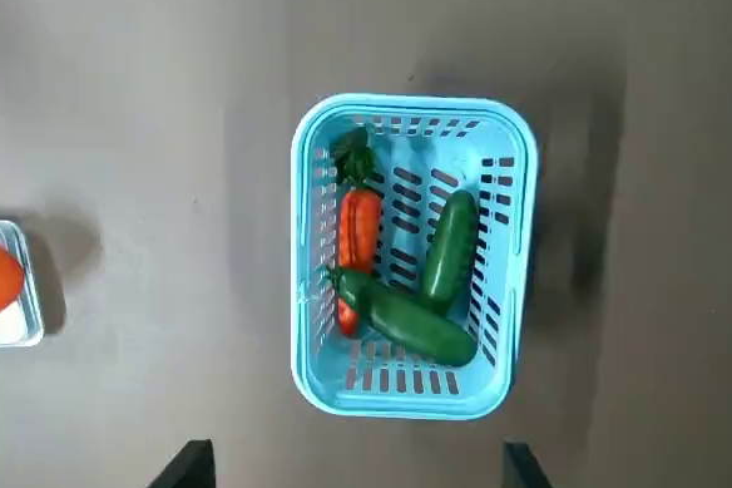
> Distance and direction, both horizontal and vertical, from the gripper's aim to the basket at x=413, y=256? Use cm.
right by 3.6 centimeters, up by 2.9 centimeters
